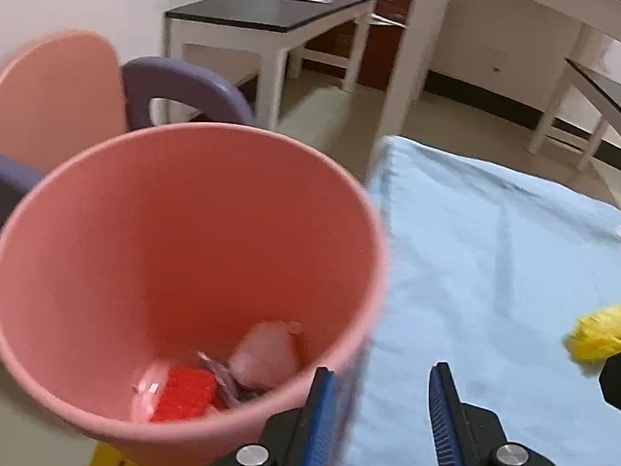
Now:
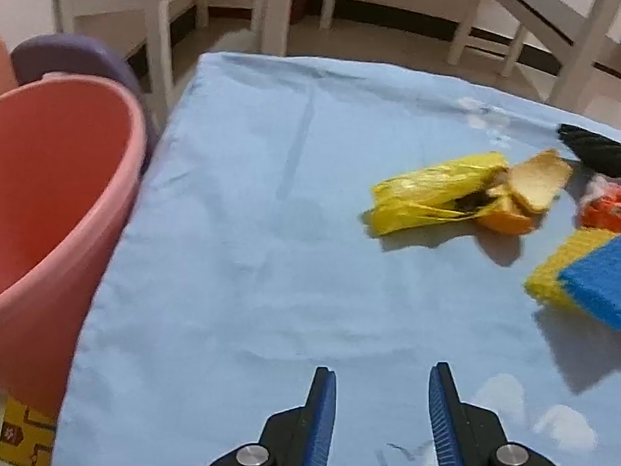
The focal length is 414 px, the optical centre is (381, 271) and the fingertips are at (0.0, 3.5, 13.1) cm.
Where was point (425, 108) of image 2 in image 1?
[591, 234]
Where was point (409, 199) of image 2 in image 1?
[609, 333]
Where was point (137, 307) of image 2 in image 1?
[402, 423]
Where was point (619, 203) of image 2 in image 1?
out of view
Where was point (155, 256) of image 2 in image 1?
[411, 369]
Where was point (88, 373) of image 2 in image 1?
out of view
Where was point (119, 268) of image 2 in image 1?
[379, 381]
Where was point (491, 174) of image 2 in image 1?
out of view
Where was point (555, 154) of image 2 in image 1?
out of view
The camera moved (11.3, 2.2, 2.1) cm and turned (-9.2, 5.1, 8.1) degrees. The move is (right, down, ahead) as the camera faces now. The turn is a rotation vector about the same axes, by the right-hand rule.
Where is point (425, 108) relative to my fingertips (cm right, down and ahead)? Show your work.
Same point in image 1: (591, 234)
Lens distortion: too large to triangulate
Depth ≈ 32.2 cm
Right of the camera ≈ 3.6 cm
Down from the camera ≈ -13.5 cm
Offset = (right, down, depth) − fingertips = (3.6, -13.5, 32.2) − (0.0, 3.5, 13.1) = (3.6, -17.0, 19.1) cm
Between the fingers? no
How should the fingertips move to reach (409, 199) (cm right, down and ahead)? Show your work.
Same point in image 1: (609, 333)
Lens distortion: too large to triangulate
Depth ≈ 23.2 cm
Right of the camera = (x − centre x) × depth ÷ focal length = (409 − 381) × 23.2 ÷ 414 = 1.6 cm
Down from the camera = (y − centre y) × depth ÷ focal length = (199 − 271) × 23.2 ÷ 414 = -4.0 cm
Offset = (right, down, depth) − fingertips = (1.6, -4.0, 23.2) − (0.0, 3.5, 13.1) = (1.6, -7.5, 10.1) cm
Between the fingers? no
